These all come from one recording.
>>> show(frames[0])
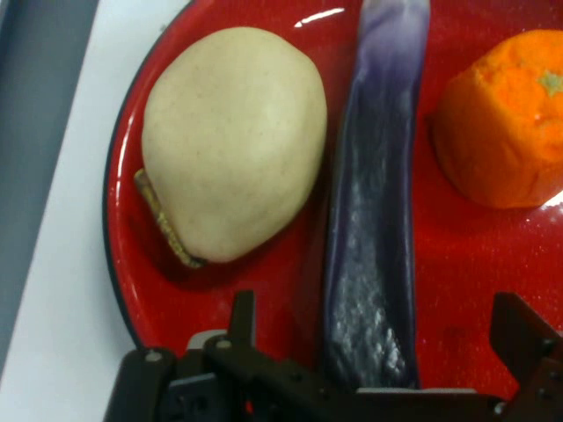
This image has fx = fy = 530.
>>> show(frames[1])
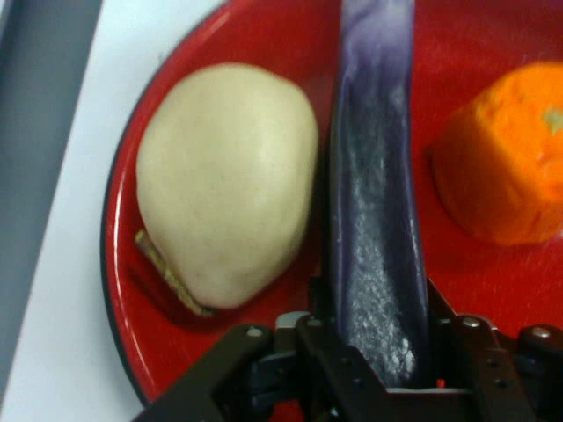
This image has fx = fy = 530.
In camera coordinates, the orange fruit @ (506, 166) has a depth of 19 centimeters.
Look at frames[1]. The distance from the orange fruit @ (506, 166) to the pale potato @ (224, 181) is 10 centimeters.
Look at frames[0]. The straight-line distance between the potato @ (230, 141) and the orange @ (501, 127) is 10 centimeters.
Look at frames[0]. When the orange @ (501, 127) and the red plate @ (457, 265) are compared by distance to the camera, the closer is the orange.
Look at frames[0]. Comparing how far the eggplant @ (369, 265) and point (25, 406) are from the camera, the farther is point (25, 406).
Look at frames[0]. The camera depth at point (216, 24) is 25 centimeters.
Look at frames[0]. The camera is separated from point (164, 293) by 23 centimeters.
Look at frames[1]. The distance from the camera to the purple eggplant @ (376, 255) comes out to 16 centimeters.
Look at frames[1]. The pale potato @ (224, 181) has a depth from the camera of 19 centimeters.
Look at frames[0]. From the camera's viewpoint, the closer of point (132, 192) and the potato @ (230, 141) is the potato @ (230, 141).
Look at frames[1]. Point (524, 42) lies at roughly 24 centimeters from the camera.
